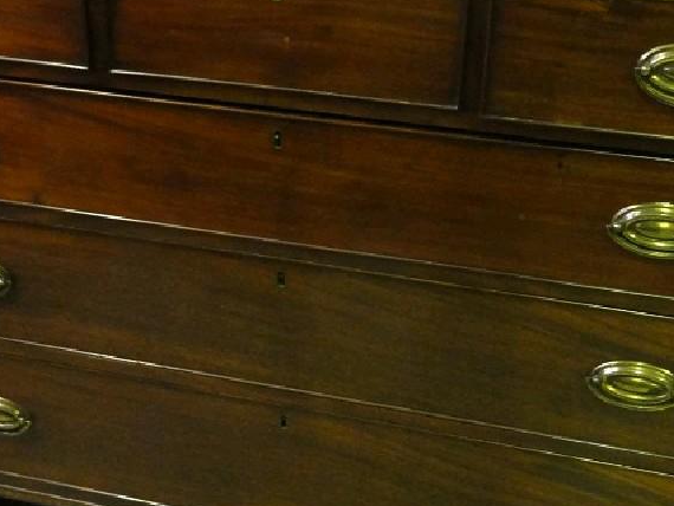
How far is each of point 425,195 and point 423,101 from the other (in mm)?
108

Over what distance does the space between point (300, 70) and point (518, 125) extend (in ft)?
0.79

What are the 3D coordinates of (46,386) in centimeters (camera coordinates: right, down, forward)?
(-40, 18, 140)

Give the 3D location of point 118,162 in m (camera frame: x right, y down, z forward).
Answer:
(-0.26, -0.11, 1.23)

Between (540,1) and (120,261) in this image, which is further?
(120,261)

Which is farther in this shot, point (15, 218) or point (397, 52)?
point (15, 218)

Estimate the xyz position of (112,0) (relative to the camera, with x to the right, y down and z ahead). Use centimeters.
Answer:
(-25, -28, 115)

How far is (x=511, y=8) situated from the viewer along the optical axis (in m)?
1.03

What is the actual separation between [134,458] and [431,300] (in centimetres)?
51

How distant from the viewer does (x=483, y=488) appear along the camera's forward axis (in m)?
1.29

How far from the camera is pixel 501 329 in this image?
1184mm

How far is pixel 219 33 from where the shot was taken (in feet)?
3.70

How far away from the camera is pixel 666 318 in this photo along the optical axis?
1.13 meters

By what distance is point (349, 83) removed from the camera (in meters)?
1.11

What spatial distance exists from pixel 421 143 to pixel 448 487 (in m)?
0.46

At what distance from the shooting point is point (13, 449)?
4.81 ft

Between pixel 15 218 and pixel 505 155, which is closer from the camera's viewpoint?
pixel 505 155

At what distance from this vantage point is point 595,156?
1072 mm

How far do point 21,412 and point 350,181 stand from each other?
0.62m

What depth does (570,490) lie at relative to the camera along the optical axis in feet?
4.11

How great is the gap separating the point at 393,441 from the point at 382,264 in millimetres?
251
